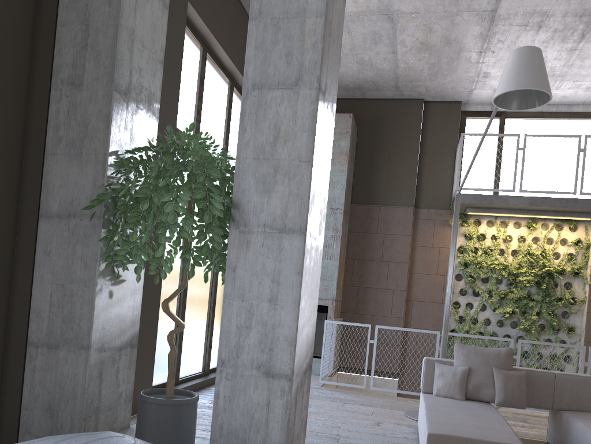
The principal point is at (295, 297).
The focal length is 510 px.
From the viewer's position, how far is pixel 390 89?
8991mm

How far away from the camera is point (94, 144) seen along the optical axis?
279 cm

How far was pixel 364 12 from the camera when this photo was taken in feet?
21.9

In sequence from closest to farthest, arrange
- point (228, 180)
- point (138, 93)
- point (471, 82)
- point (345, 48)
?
1. point (228, 180)
2. point (138, 93)
3. point (345, 48)
4. point (471, 82)

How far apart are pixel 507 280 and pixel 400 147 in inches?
121

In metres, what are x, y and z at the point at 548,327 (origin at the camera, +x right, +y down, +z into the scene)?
(4.42, 0.51, 8.85)

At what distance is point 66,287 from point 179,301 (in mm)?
3293

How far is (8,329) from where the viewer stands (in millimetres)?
2887

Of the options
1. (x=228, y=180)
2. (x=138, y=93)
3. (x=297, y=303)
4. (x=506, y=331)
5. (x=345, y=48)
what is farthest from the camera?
(x=506, y=331)

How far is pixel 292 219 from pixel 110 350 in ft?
4.40

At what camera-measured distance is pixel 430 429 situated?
3692mm

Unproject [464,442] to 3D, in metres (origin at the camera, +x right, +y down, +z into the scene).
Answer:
(1.19, 1.01, 3.55)

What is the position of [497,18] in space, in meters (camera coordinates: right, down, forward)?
(2.61, -3.62, 6.54)

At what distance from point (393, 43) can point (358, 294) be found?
4.16m

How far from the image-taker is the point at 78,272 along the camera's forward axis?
2790mm

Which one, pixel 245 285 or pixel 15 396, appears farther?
pixel 15 396

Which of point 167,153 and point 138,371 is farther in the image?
point 138,371

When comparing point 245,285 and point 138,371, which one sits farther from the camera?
point 138,371

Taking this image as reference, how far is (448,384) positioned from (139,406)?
3183mm

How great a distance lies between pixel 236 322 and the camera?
2580 mm

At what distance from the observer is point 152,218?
260cm

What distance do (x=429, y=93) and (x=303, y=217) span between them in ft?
24.9

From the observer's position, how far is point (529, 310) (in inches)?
353
